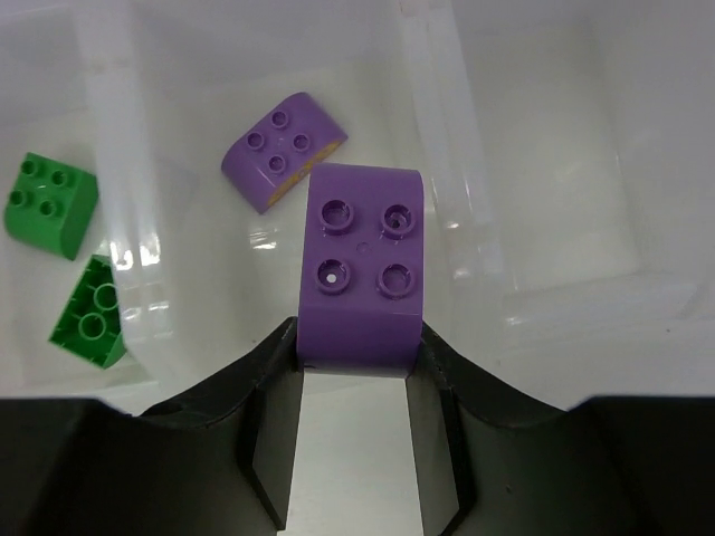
Tell me if the gripped purple brick at [360, 268] is beyond 30 cm from the camera.
No
How much more distant than the spot at pixel [87, 486] is the loose purple brick at [282, 151]?
18.1 cm
Depth-wise, which is further back, the spot at pixel [391, 307] or the spot at pixel [581, 281]?
The spot at pixel [581, 281]
Estimate the depth separation of the spot at pixel [535, 21] relative to the spot at pixel [384, 364].
11.7 cm
